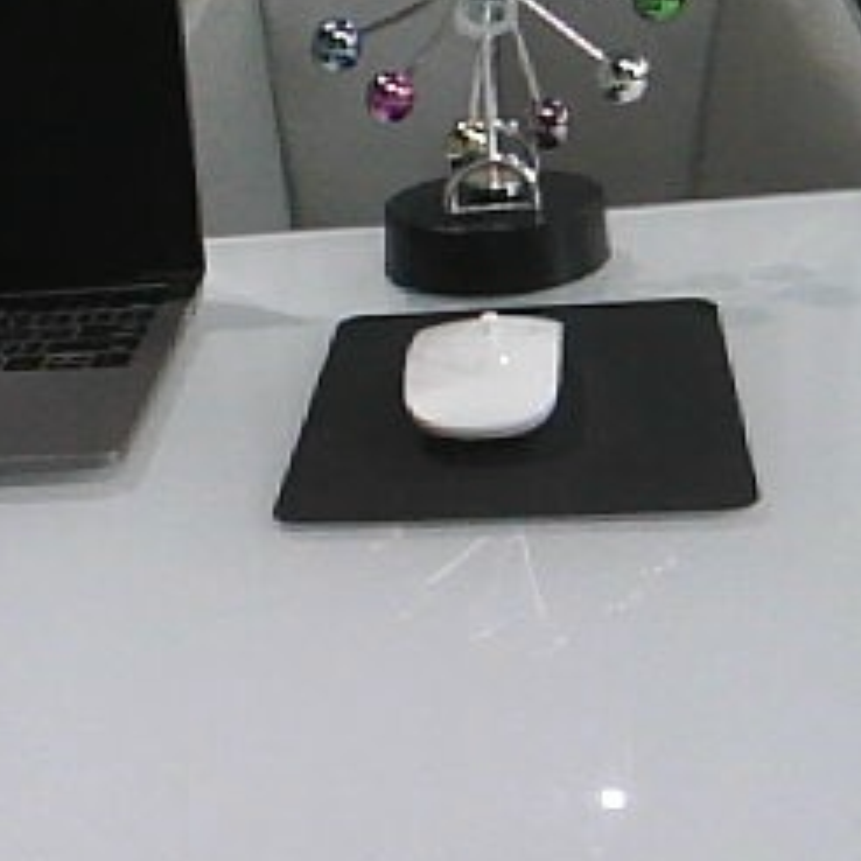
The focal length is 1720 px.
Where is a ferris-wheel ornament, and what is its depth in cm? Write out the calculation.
Location: (516, 225)
Opposite edges: (311, 35), (682, 13)
Size in the image = √((682 - 311)² + (35 - 13)²) = 372 px
Real size ≈ 16.5 cm
Distance from the camera = focal length × real size / size in the image = 1720 × 16.5 / 372 = 76.3 cm
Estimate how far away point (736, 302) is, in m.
0.74
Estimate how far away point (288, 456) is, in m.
0.64
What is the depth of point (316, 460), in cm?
63.0
